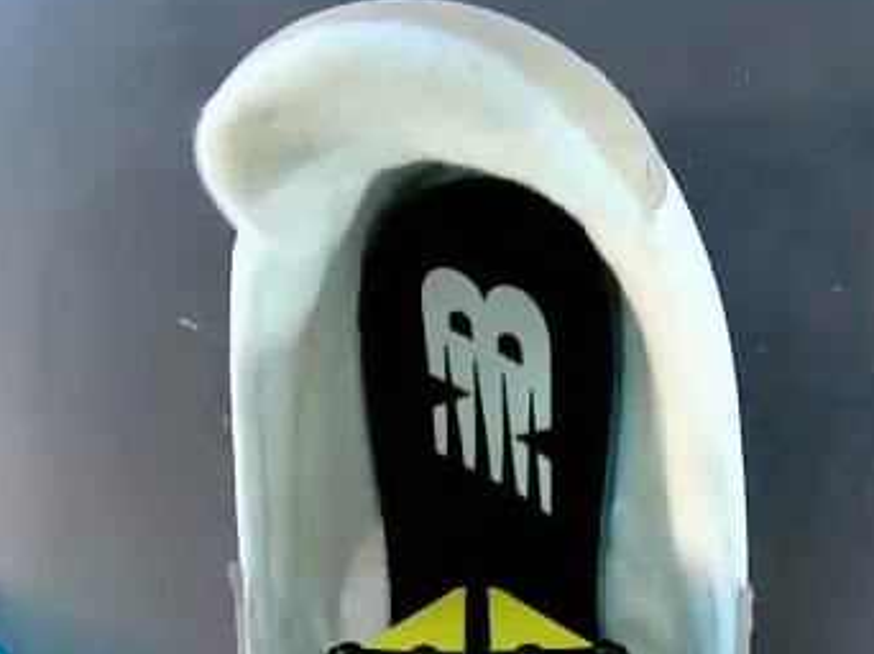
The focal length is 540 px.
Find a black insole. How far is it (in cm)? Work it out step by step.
Position in the image: (486, 297)
Opposite edges: (366, 407), (612, 407)
Size in the image = 612 − 366 = 246 px
True size ≈ 5.8 cm
Depth = focal length × true size / size in the image = 540 × 5.8 / 246 = 12.7 cm
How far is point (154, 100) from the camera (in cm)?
17.9
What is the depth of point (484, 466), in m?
0.13
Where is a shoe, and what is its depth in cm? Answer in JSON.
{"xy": [486, 387], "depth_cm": 12.1}
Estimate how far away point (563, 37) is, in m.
0.15
